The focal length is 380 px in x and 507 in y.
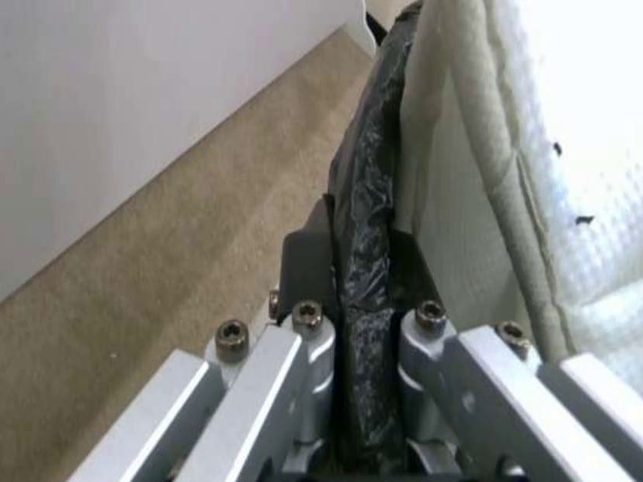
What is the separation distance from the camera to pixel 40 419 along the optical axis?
38.1cm

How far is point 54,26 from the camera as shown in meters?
0.279

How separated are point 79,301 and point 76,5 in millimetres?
276

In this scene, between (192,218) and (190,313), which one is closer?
(190,313)

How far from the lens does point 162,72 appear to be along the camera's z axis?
17.62 inches

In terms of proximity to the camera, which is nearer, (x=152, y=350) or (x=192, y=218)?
(x=152, y=350)

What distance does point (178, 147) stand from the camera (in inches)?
23.78

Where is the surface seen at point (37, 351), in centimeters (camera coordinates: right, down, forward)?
(-31.5, 9.2, 40.6)

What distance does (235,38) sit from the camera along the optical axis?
57.9 cm

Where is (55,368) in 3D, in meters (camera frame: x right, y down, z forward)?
(-0.295, 0.106, 0.408)

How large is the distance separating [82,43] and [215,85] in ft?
0.991

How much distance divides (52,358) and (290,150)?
0.516 m

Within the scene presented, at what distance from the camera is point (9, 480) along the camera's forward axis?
0.350 metres

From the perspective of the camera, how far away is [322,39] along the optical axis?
1.096 metres

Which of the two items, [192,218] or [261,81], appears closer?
[192,218]

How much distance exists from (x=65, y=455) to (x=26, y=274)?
16.0cm

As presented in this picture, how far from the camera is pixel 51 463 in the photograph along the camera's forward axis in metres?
0.370
